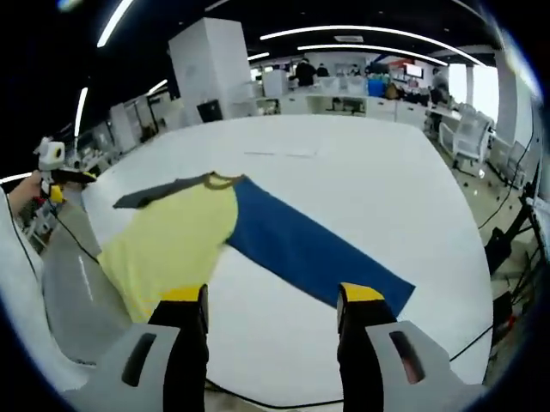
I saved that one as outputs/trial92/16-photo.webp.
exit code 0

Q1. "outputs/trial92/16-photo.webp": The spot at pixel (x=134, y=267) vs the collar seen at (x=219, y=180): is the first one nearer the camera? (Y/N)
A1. Y.

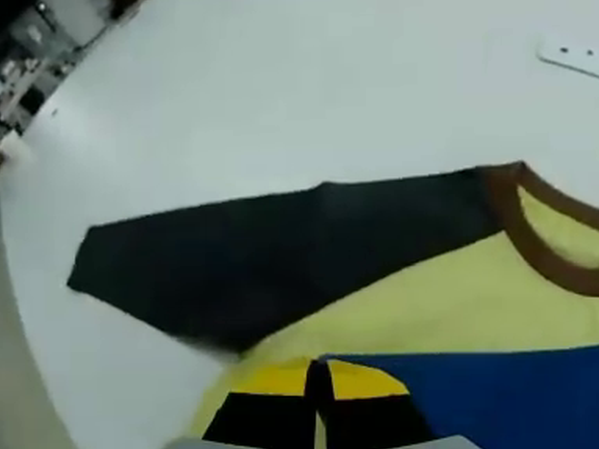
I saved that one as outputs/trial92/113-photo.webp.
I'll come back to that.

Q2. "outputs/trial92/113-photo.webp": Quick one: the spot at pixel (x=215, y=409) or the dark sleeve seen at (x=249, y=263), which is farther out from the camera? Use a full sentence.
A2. Of the dark sleeve seen at (x=249, y=263) and the spot at pixel (x=215, y=409), the one sitting further away is the dark sleeve seen at (x=249, y=263).

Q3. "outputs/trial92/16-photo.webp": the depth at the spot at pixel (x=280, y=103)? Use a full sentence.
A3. In camera coordinates, the spot at pixel (x=280, y=103) has a depth of 87.5 inches.

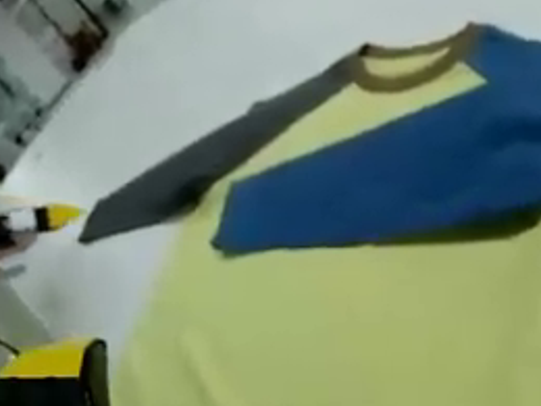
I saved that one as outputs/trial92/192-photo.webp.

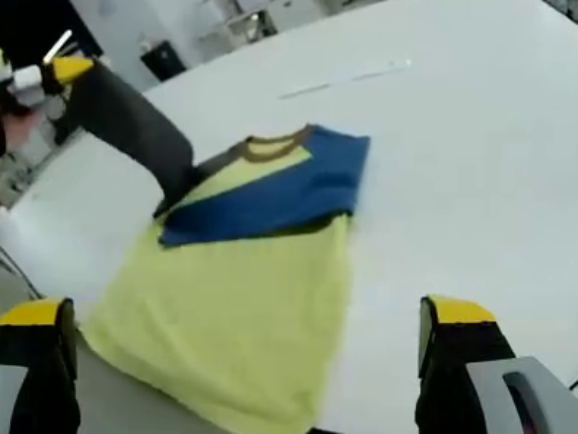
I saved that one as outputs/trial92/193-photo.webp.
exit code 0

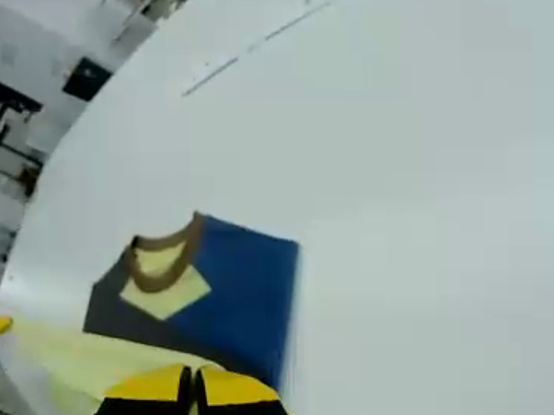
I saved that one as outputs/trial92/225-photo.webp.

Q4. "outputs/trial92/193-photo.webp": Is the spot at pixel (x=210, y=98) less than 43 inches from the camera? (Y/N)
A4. Y.

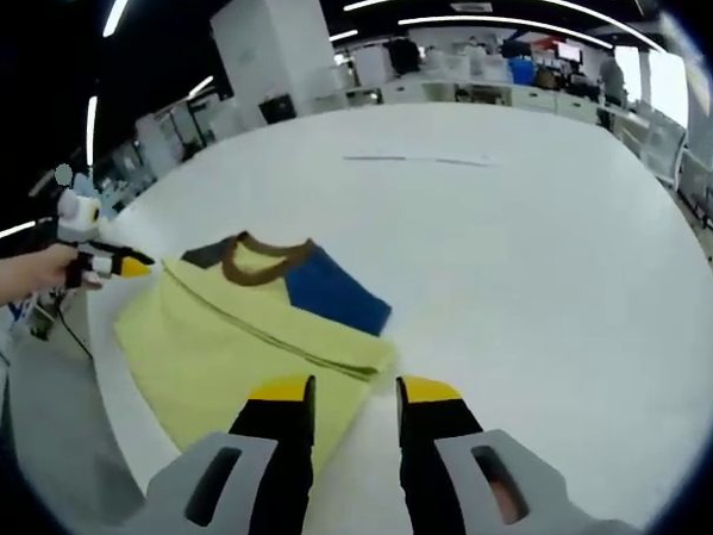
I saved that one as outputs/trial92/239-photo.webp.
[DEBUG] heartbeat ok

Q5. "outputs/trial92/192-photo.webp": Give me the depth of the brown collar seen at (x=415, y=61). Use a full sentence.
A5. The brown collar seen at (x=415, y=61) is at a depth of 14.6 inches.

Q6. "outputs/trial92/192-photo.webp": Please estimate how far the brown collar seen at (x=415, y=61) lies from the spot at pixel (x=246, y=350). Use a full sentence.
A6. The segment joining the brown collar seen at (x=415, y=61) and the spot at pixel (x=246, y=350) has a length of 11.2 inches.

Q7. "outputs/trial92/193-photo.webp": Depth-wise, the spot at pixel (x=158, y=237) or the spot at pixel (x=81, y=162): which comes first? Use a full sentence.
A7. The nearer to the camera, of the spot at pixel (x=158, y=237) and the spot at pixel (x=81, y=162), is the spot at pixel (x=158, y=237).

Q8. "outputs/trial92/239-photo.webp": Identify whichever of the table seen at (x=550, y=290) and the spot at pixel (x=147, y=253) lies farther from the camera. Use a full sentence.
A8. Comparing how far the table seen at (x=550, y=290) and the spot at pixel (x=147, y=253) are from the camera, the farther is the spot at pixel (x=147, y=253).

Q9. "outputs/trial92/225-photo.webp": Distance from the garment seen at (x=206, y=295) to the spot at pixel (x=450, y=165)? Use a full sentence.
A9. Taking depth into account, the spot at pixel (x=450, y=165) and the garment seen at (x=206, y=295) are 8.3 inches apart.

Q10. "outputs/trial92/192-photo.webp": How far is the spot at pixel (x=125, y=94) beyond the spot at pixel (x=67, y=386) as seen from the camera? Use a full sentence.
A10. Along the viewing axis, the spot at pixel (x=125, y=94) lies beyond the spot at pixel (x=67, y=386) by 35.9 inches.

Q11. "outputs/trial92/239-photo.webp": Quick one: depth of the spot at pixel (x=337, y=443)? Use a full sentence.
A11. The spot at pixel (x=337, y=443) appears at a camera distance of 4.9 inches.

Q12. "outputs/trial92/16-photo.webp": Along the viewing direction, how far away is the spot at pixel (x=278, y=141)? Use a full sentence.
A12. The camera sees the spot at pixel (x=278, y=141) at a depth of 26.8 inches.

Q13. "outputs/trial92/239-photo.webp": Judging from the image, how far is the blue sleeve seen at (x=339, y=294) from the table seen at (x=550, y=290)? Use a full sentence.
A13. A string stretched from the blue sleeve seen at (x=339, y=294) to the table seen at (x=550, y=290) would measure 7.0 inches.

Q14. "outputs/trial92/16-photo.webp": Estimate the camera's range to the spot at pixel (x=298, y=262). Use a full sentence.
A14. The distance between the lens and the spot at pixel (x=298, y=262) is 10.4 inches.

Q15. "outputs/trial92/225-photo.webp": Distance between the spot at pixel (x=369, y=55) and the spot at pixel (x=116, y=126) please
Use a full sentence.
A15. distance from the spot at pixel (x=369, y=55) to the spot at pixel (x=116, y=126) is roughly 26.2 inches

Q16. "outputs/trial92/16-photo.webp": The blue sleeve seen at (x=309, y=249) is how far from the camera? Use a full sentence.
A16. In camera coordinates, the blue sleeve seen at (x=309, y=249) has a depth of 10.9 inches.

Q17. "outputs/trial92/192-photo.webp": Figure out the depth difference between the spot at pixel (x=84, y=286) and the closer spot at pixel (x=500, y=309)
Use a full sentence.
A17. Seen from the camera, the spot at pixel (x=84, y=286) lies further off than the spot at pixel (x=500, y=309) by about 13.0 inches.

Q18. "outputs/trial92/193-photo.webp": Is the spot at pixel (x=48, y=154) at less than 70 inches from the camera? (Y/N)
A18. N.

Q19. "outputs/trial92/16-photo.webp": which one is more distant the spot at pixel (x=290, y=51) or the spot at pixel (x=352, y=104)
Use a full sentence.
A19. Checking the spot at pixel (x=290, y=51) against the spot at pixel (x=352, y=104), the farther from the camera turns out to be the spot at pixel (x=290, y=51).

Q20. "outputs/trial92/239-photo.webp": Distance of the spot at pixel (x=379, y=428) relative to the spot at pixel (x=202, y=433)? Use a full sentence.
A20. From the spot at pixel (x=202, y=433) to the spot at pixel (x=379, y=428) it is 5.3 inches.

